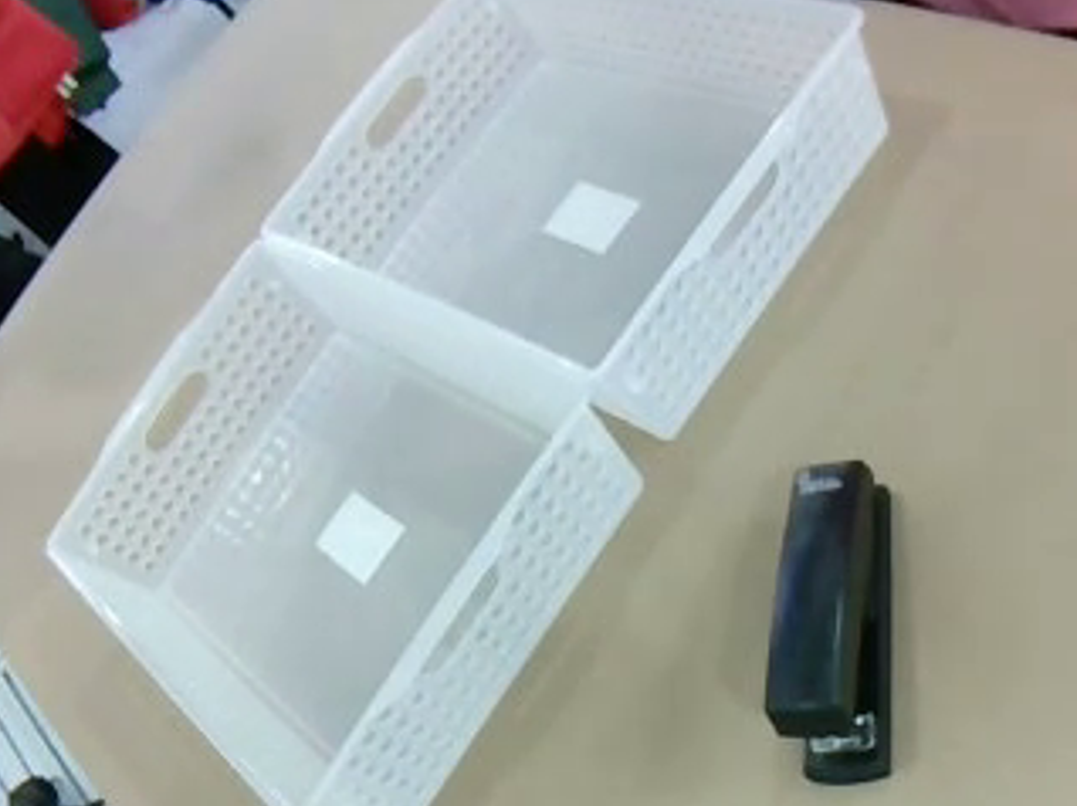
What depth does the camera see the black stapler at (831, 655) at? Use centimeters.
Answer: 41.3 cm or so.
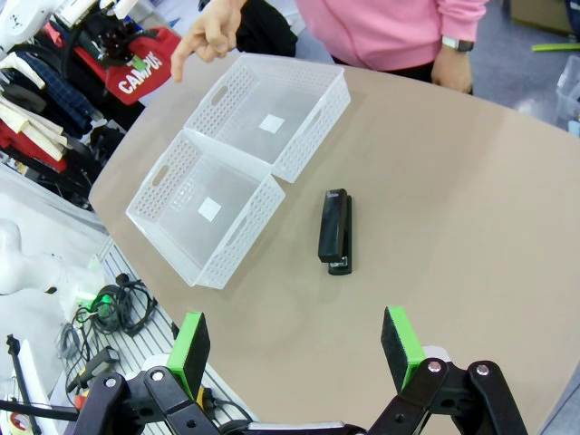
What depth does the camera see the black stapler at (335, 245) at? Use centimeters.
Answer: 41.1 cm or so.
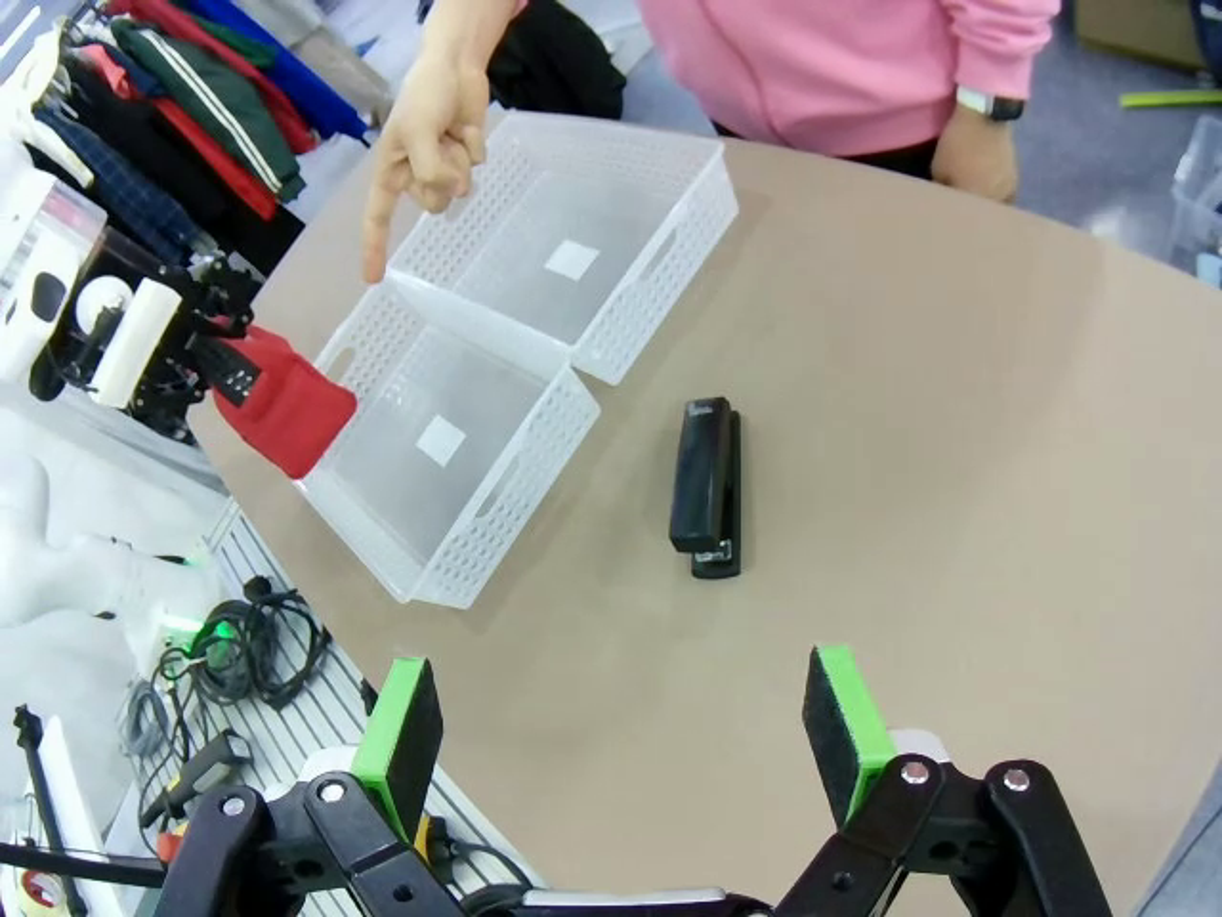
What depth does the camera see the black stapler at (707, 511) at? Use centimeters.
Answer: 41.2 cm or so.
